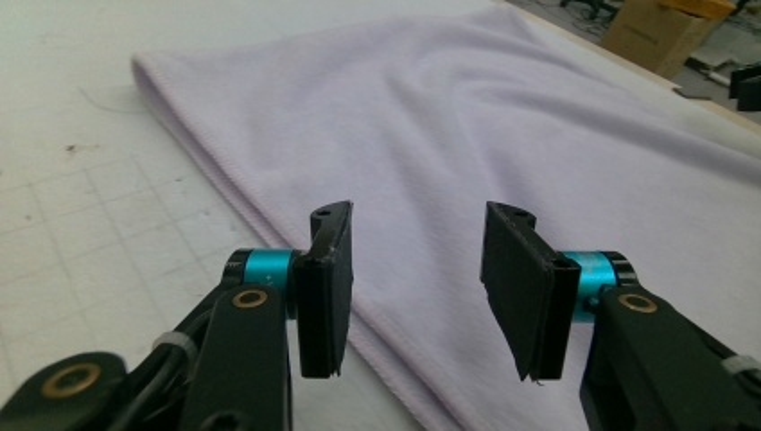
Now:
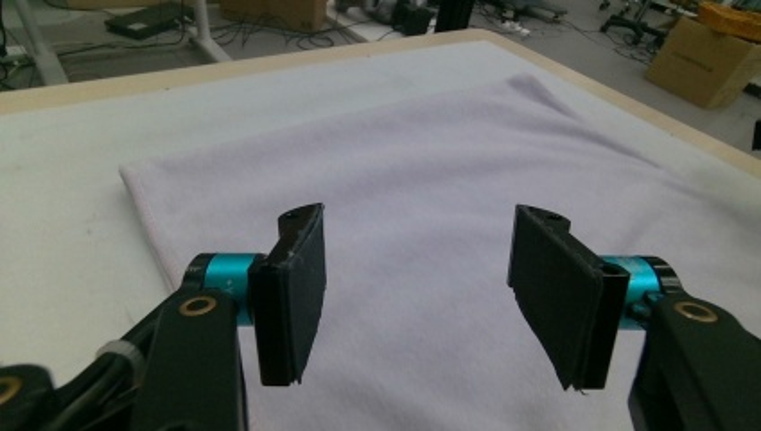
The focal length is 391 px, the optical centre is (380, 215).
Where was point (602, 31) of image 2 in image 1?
[561, 6]
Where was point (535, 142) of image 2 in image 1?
[449, 32]
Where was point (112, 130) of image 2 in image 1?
out of view
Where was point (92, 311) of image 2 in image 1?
[49, 87]
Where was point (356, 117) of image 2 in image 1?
[290, 1]
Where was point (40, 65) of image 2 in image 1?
out of view
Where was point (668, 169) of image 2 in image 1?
[560, 58]
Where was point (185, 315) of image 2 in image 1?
on the gripper
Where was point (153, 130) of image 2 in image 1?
out of view
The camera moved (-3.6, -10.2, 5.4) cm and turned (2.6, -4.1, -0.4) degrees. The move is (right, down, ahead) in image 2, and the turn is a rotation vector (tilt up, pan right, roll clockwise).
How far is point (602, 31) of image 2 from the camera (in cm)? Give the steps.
Same point in image 1: (561, 6)
Lens distortion: small
Without the rotation = (561, 6) rotated by (-2.6, 4.1, 0.4) degrees = (593, 23)
Parallax in x = 593 − 602 = -9 px, too small to triangulate
Depth ≈ 300.1 cm
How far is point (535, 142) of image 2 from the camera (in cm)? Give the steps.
Same point in image 1: (449, 32)
Lens distortion: small
Without the rotation = (449, 32) rotated by (-2.6, 4.1, 0.4) degrees = (478, 51)
Parallax in y = 51 − 142 = -91 px
Pixels from centre = 51 − 215 = -164 px
Depth = (focal length × move down − pixels from centre × move ahead) / parallax = (391 × (-10.2) − (-164) × 5.4) / (-91) = (-3988.2 − (-885.6)) / (-91) = -3102.6 / (-91) = 34.1 cm
